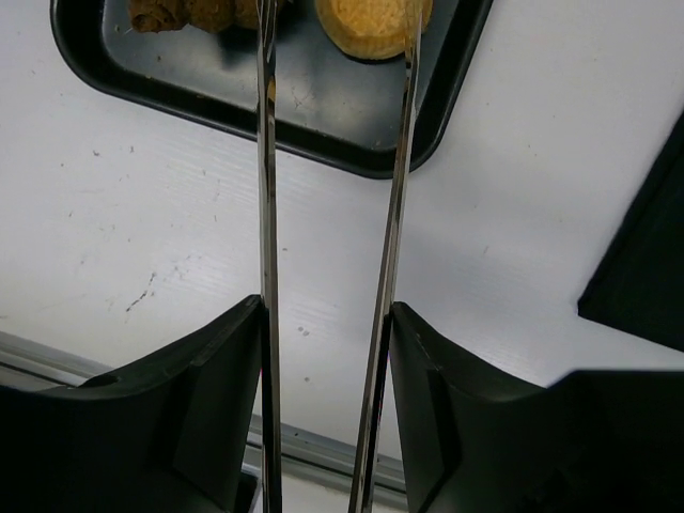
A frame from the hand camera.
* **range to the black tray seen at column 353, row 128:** 10.5 inches
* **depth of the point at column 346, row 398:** 12.8 inches
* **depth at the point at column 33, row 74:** 10.6 inches
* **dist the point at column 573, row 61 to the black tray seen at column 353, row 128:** 5.5 inches
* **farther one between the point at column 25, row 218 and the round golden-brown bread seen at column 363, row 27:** the point at column 25, row 218
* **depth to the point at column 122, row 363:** 12.9 inches
